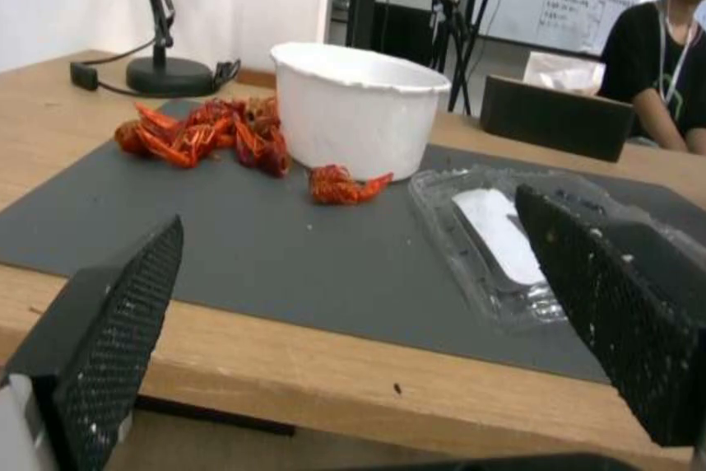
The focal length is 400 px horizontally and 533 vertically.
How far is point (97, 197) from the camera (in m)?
0.356
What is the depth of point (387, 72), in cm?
58.7
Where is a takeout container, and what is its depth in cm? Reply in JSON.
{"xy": [355, 107], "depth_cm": 41.8}
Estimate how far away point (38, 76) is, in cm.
64.1
